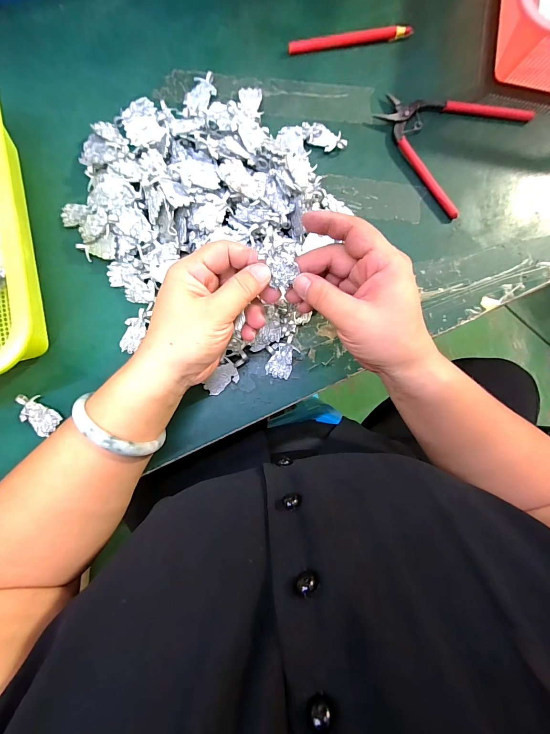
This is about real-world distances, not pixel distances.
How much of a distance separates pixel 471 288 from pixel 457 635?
0.983 feet

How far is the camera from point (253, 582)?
15.4 cm

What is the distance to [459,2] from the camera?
1.202 ft

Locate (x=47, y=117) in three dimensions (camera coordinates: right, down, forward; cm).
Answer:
(-23.1, -25.3, 32.0)

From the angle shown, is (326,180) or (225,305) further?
(326,180)

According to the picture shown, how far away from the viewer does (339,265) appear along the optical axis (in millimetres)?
229

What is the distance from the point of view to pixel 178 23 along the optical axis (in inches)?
13.63

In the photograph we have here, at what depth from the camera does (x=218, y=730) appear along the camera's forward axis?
11.6 centimetres

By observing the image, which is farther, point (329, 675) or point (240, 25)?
point (240, 25)

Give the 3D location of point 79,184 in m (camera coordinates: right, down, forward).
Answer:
(-0.197, -0.183, 0.317)

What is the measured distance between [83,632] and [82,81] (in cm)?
47.5

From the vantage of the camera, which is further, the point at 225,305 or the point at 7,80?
the point at 7,80

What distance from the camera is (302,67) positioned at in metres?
0.346

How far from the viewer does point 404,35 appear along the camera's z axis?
35.2 centimetres

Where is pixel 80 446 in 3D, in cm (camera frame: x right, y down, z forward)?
(-13.1, 5.4, 21.3)

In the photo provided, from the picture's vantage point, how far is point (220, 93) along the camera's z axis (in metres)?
0.335

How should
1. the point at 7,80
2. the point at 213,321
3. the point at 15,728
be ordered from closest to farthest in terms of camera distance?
the point at 15,728, the point at 213,321, the point at 7,80

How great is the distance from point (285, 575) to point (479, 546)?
101mm

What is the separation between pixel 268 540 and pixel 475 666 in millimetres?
97

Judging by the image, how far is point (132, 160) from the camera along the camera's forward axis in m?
0.290

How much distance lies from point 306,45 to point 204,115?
162 mm

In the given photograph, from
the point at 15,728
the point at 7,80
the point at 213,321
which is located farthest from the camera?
the point at 7,80

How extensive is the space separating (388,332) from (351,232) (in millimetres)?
72
